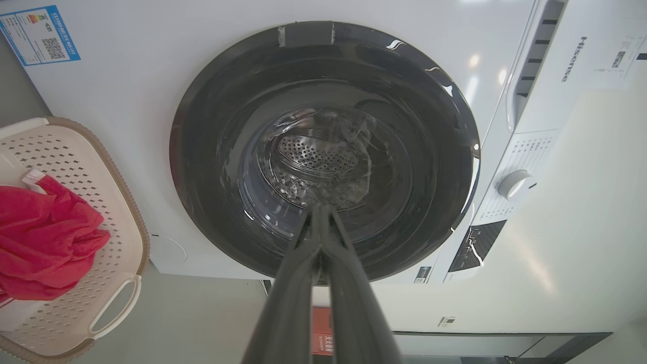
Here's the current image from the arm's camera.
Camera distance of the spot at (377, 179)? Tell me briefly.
I'd say 17.9 inches.
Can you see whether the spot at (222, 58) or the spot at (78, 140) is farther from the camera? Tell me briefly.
The spot at (78, 140) is more distant.
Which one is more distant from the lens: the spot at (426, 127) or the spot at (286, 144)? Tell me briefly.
The spot at (286, 144) sits farther back.
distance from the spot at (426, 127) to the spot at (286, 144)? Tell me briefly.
About 8.7 inches, straight-line.
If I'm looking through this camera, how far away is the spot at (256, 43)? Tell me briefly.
11.3 inches.
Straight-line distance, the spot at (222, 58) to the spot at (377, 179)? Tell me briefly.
Close to 12.0 inches.
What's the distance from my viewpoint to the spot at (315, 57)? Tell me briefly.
Estimated at 11.5 inches.
